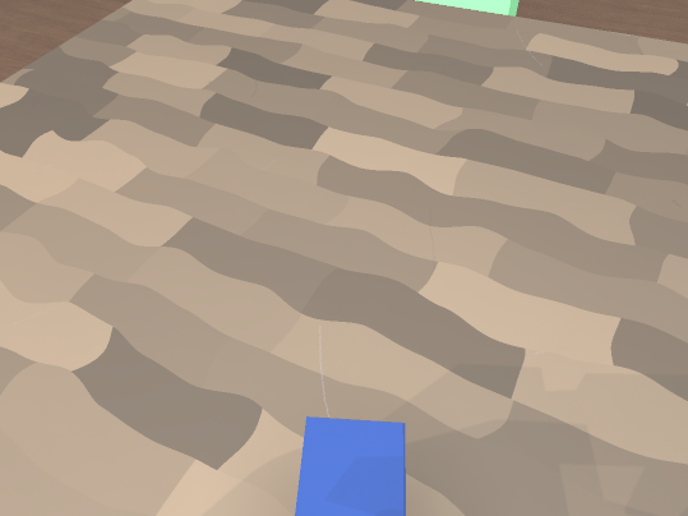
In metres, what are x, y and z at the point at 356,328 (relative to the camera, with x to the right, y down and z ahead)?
(0.005, 0.029, 0.225)

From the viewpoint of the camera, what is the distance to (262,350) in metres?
0.219

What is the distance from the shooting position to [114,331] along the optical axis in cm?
22.7

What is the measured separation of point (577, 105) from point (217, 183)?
0.684ft

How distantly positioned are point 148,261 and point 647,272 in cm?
22.1

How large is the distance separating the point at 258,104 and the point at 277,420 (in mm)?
212

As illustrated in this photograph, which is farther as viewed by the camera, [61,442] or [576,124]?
[576,124]

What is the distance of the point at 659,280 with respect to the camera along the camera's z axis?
23.8cm

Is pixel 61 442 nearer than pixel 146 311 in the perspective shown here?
Yes

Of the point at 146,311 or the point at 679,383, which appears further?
the point at 146,311

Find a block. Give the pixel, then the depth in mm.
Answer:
[346, 500], 141 mm

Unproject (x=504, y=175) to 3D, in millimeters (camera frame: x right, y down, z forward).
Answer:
(81, -42, 287)

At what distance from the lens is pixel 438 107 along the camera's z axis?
329 mm

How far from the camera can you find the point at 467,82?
347mm

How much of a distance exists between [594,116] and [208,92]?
0.753 ft

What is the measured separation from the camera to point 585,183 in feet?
0.920

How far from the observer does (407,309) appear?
0.758 ft

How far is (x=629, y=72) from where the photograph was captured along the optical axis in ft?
1.137
